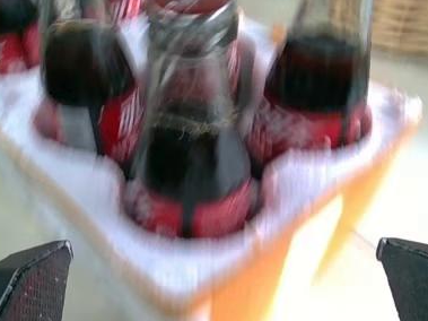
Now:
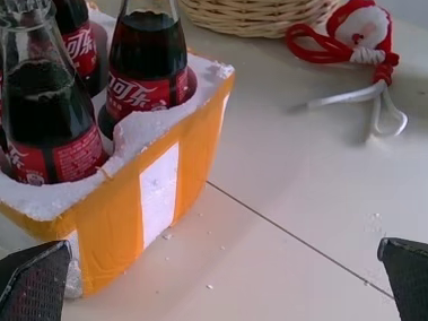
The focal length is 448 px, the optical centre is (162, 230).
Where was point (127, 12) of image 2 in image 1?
[302, 28]
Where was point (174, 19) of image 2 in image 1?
[363, 40]
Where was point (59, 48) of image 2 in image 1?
[222, 80]
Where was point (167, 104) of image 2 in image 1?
[333, 142]
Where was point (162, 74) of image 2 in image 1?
[334, 105]
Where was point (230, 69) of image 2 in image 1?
[418, 102]
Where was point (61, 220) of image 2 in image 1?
[197, 295]
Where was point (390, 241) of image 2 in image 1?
on the gripper
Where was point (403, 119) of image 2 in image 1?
out of view
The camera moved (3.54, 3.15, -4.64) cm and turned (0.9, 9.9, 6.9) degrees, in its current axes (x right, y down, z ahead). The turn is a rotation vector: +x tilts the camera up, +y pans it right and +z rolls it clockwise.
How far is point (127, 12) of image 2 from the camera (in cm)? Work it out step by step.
In image 1: (302, 28)
Lens distortion: small
With the camera's turn undone = (302, 28) rotated by (-0.9, -9.9, -6.9) degrees = (197, 33)
Disparity in x = 197 - 127 = 70 px
Pixels from centre = 197 - 162 = 35 px
Depth = (focal length * move right - pixels from centre * move ahead) / disparity = (448 * 3.54 - 35 * (-4.64)) / 70 = (1585.92 - (-162.4)) / 70 = 1748.32 / 70 = 25.0 cm
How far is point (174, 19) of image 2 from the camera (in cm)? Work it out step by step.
In image 1: (363, 40)
Lens distortion: small
With the camera's turn undone = (363, 40) rotated by (-0.9, -9.9, -6.9) degrees = (253, 41)
Disparity in x = 253 - 174 = 79 px
Pixels from centre = 253 - 162 = 91 px
Depth = (focal length * move right - pixels from centre * move ahead) / disparity = (448 * 3.54 - 91 * (-4.64)) / 79 = (1585.92 - (-422.24)) / 79 = 2008.16 / 79 = 25.4 cm
